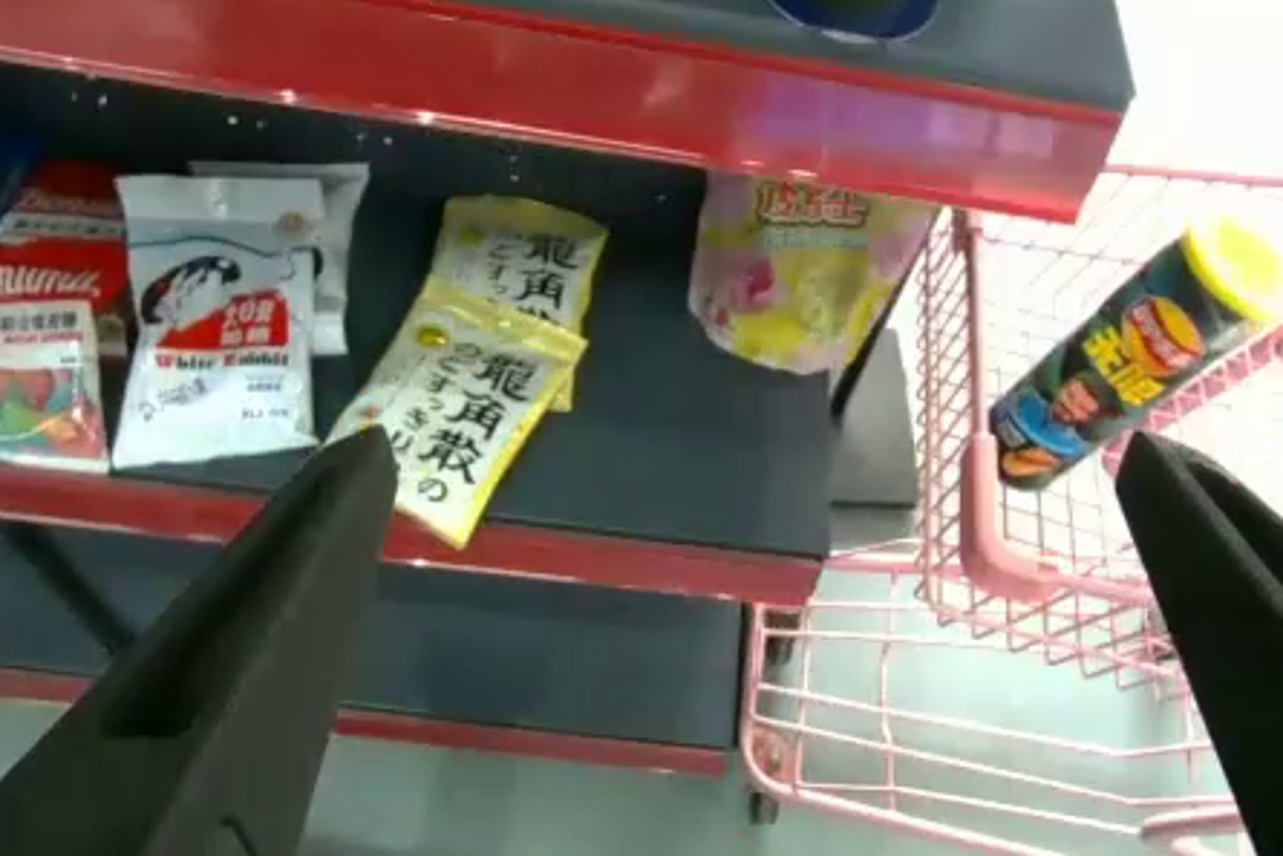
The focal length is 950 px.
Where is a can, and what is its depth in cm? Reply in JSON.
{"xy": [1197, 301], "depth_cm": 47.2}
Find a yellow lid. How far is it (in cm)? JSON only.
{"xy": [1232, 257], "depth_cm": 46.3}
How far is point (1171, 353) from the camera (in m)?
0.497
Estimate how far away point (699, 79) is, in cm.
31.5
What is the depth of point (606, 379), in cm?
73.6
